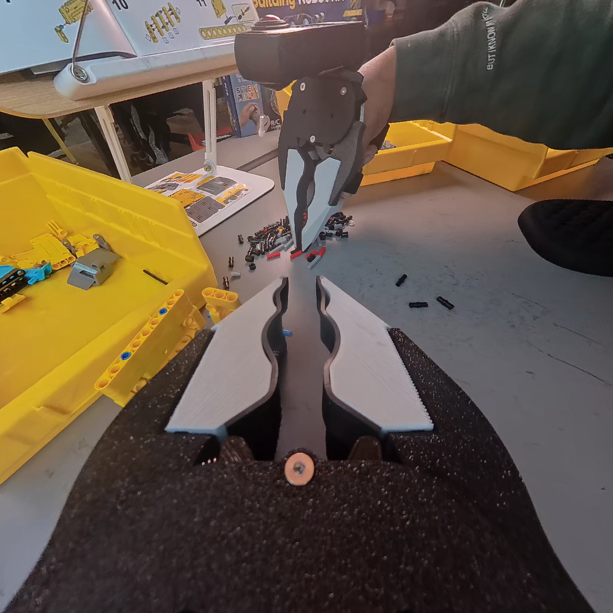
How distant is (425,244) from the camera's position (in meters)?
0.308

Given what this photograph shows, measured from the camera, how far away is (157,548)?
42mm

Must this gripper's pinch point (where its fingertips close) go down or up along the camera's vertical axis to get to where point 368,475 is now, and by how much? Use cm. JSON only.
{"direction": "down", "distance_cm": 4.8}

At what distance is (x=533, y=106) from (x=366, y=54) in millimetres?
167

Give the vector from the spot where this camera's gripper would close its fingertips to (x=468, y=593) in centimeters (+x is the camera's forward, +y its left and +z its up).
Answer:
(-11.5, -2.4, -5.7)

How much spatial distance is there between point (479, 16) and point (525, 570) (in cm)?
36.4

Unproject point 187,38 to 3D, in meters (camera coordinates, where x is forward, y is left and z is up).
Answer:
(0.272, 0.126, 0.283)

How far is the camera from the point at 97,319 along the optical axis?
0.249m

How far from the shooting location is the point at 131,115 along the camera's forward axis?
5.724 feet

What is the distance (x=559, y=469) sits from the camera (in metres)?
0.157

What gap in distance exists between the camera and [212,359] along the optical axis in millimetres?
83

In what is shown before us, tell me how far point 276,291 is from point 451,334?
17.7 cm

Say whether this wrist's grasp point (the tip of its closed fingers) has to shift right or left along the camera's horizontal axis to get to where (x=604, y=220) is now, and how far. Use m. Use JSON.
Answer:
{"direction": "right", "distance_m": 0.330}

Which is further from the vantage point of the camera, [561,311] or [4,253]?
[4,253]

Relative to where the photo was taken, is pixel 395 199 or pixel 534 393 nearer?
pixel 534 393

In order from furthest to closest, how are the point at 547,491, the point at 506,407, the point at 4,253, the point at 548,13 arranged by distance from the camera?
the point at 4,253 > the point at 548,13 > the point at 506,407 > the point at 547,491

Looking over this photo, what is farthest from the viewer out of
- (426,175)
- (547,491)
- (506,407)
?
(426,175)

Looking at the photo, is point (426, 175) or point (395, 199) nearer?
point (395, 199)

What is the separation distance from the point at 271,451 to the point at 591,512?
186 millimetres

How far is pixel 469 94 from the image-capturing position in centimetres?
25.0

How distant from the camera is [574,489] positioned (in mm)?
151

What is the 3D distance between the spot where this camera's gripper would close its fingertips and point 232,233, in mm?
229

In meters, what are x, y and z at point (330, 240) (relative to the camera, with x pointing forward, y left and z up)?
(0.322, -0.030, 0.083)

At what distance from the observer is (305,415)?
186mm

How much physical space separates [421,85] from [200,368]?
0.322m

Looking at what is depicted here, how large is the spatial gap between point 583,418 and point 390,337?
190 mm

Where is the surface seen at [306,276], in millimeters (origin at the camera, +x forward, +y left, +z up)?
(281, 1, 33)
